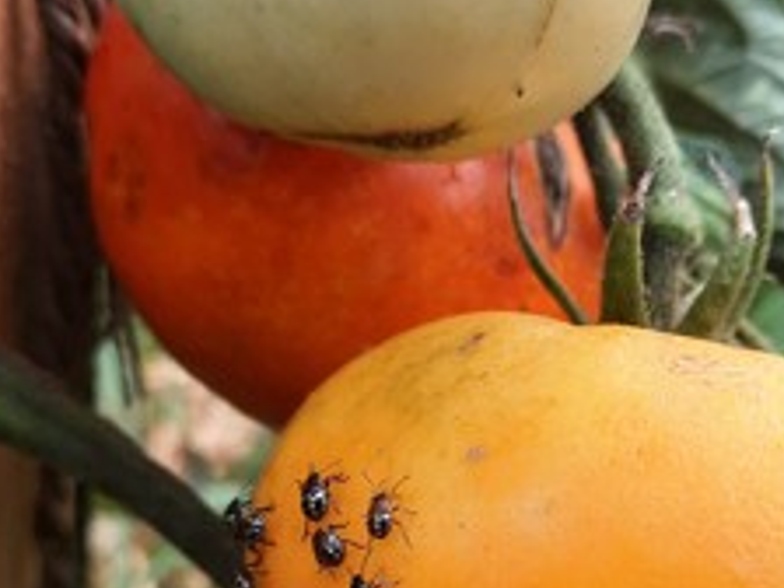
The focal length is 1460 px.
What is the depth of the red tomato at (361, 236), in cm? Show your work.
Edges: (89, 170), (598, 311)
Physical span: about 6.0 cm
Span in the image = sqrt((598 - 89)^2 + (311 - 170)^2) = 528 px
Depth = focal length * physical span / span in the image = 1460 * 6.0 / 528 = 16.6 cm
